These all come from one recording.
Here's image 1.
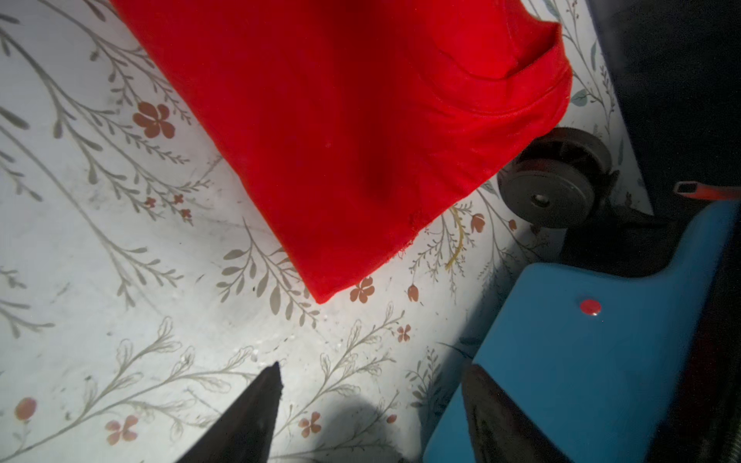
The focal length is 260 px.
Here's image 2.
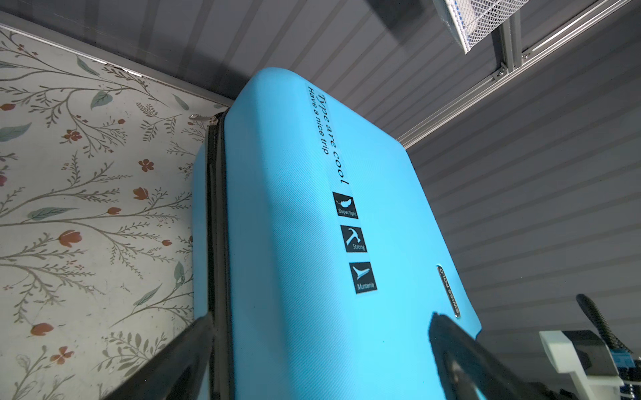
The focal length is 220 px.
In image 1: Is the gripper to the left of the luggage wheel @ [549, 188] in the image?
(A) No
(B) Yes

B

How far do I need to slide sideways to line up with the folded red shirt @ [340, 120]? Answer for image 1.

1.3 centimetres left

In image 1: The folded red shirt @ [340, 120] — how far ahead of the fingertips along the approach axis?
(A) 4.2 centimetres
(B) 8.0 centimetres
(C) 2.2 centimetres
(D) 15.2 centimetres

B

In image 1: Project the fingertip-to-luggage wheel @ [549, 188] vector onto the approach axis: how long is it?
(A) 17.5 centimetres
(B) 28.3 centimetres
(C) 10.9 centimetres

C

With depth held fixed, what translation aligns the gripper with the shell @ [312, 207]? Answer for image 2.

0.4 centimetres left, then 1.2 centimetres up

